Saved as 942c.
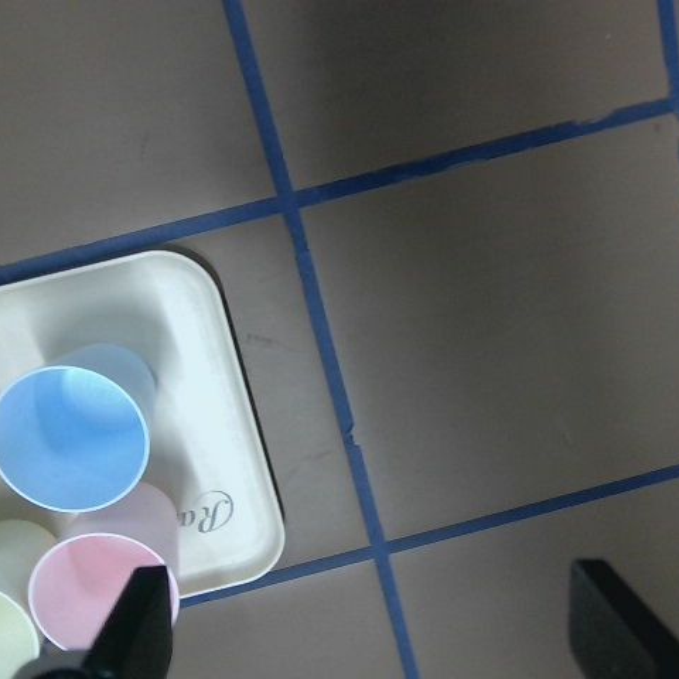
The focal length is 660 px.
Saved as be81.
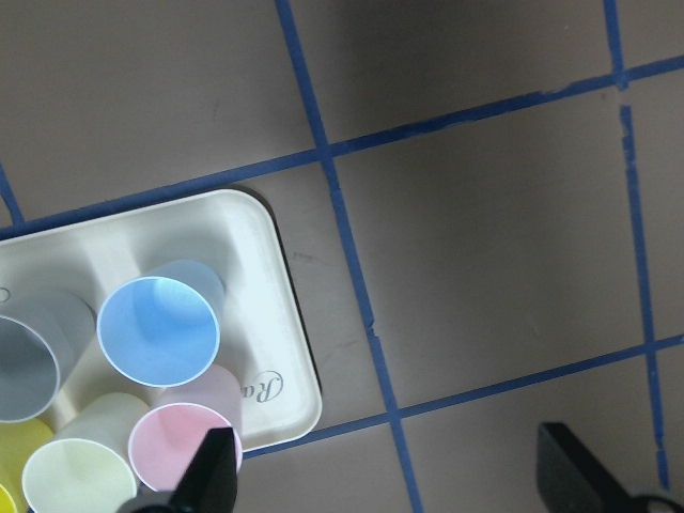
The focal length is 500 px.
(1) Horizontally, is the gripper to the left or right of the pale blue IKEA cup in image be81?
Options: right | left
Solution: right
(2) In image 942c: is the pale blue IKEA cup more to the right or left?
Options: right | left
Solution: left
